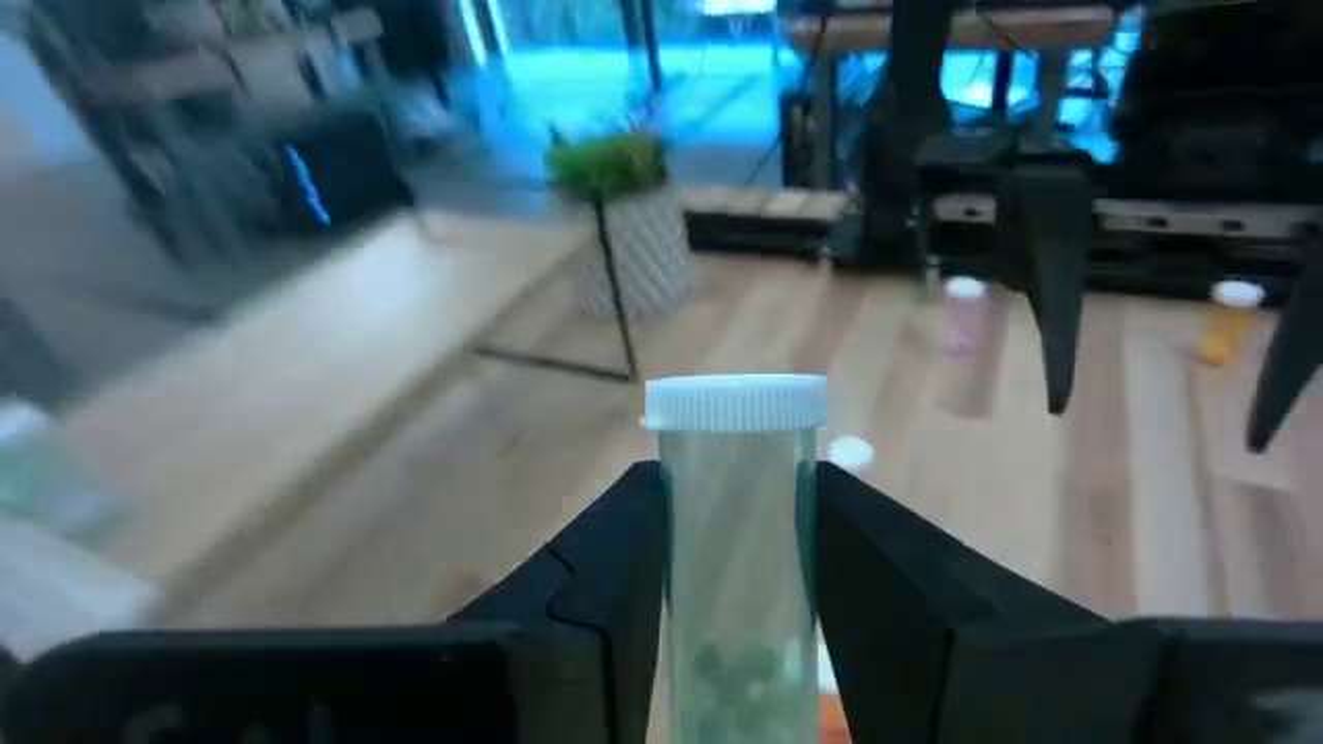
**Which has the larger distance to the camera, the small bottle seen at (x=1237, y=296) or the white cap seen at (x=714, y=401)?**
The small bottle.

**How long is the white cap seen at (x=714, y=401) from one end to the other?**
2.5 centimetres.

